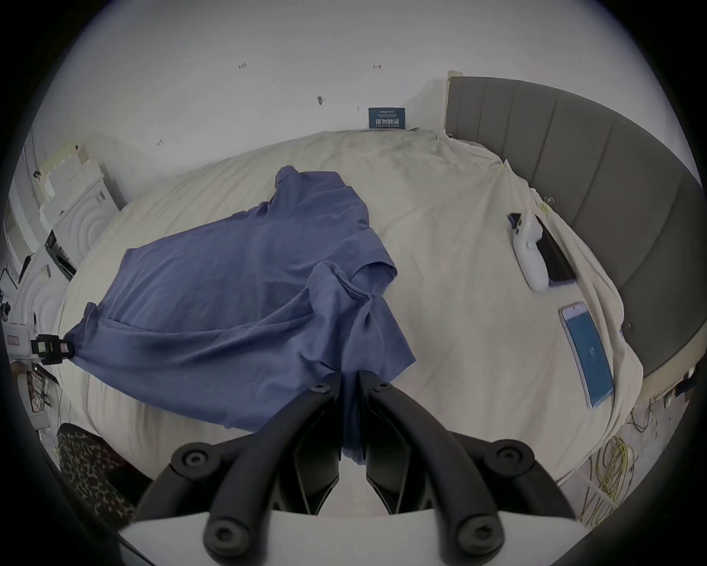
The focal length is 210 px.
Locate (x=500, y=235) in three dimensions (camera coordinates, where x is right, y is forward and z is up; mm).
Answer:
(238, 280, 78)

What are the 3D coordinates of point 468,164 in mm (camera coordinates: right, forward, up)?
(303, 443, 316)

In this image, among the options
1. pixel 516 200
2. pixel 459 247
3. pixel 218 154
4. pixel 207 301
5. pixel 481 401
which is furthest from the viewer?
pixel 218 154

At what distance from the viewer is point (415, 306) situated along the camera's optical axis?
0.736 feet

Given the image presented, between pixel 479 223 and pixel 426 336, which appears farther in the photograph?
pixel 479 223

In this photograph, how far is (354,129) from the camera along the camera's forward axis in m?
0.835

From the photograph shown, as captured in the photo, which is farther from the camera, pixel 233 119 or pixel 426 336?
pixel 233 119

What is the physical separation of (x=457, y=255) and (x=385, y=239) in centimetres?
10.3

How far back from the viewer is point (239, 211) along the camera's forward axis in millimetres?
361

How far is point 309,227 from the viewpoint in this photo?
0.982 feet

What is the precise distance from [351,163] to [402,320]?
0.439m

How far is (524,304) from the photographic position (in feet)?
0.683

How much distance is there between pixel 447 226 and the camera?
29.5 centimetres

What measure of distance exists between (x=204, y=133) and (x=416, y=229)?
1.211 meters

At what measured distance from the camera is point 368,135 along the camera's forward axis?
70.3 cm

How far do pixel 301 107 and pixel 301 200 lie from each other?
79.5cm

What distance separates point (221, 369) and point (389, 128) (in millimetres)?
1111

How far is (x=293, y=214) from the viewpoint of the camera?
0.324m

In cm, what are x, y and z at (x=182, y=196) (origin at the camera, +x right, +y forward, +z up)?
(-59.9, 52.8, 30.5)

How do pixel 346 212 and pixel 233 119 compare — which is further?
pixel 233 119

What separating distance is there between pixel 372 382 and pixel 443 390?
0.391 ft

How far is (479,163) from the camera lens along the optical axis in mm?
443

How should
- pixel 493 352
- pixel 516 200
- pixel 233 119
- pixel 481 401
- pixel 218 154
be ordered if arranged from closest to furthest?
pixel 481 401 → pixel 493 352 → pixel 516 200 → pixel 233 119 → pixel 218 154
